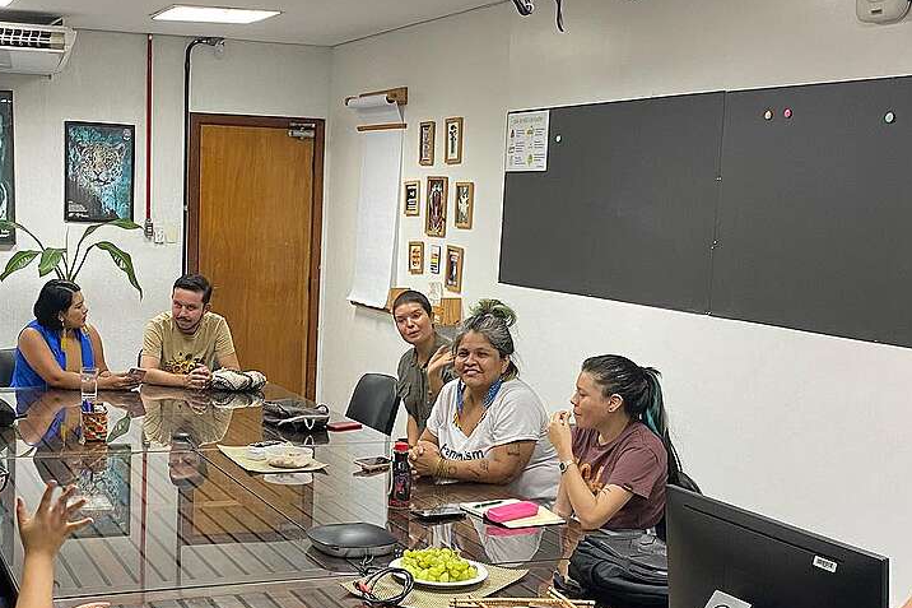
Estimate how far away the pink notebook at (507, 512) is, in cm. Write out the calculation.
Edge pixels: (483, 514), (538, 513)
Physical span ≈ 15.3 cm
Apparent span = sqrt((538 - 483)^2 + (514 - 513)^2) = 55 px
Focal length ≈ 1260 px
Distance = focal length * physical span / apparent span = 1260 * 15.3 / 55 = 350.5 cm
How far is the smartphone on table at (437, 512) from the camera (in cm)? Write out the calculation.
Edge pixels: (412, 517), (464, 511)
Physical span ≈ 14.7 cm
Apparent span = sqrt((464 - 412)^2 + (517 - 511)^2) = 52 px
Distance = focal length * physical span / apparent span = 1260 * 14.7 / 52 = 356.2 cm
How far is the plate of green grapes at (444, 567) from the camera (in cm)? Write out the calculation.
Edge pixels: (392, 567), (484, 568)
Physical span ≈ 21.4 cm
Apparent span = sqrt((484 - 392)^2 + (568 - 567)^2) = 92 px
Distance = focal length * physical span / apparent span = 1260 * 21.4 / 92 = 293.1 cm
